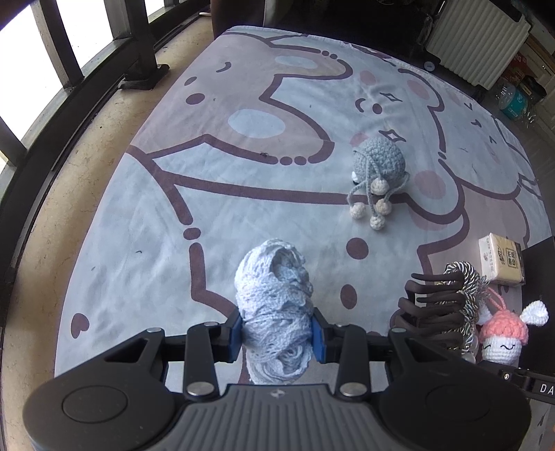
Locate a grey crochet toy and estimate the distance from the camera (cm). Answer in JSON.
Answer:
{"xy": [378, 163], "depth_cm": 20.5}

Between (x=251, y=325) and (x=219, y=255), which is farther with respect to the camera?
(x=219, y=255)

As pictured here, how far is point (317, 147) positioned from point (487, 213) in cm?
25.1

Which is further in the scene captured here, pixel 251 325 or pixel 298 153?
pixel 298 153

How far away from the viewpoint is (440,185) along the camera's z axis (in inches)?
10.32

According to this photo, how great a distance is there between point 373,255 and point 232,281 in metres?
0.126

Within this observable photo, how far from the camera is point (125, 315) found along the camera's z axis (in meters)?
0.189

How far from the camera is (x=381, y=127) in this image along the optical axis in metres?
0.282

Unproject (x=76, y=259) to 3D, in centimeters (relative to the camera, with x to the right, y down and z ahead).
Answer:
(-24.4, 0.7, 24.7)

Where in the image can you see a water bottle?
(517, 101)

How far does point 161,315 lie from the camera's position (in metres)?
0.192

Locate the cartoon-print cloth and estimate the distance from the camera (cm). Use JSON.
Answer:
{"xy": [243, 167], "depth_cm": 24.2}

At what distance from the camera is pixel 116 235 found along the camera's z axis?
0.699 ft

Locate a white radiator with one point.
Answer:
(479, 38)

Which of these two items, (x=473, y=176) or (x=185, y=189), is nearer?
(x=185, y=189)

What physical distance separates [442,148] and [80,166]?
529mm

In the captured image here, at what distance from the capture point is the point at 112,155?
300 mm

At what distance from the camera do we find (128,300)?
194mm

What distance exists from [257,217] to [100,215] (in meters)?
0.167

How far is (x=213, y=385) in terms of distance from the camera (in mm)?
62

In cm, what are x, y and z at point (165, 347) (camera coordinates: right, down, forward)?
(-4.2, 3.6, 8.8)
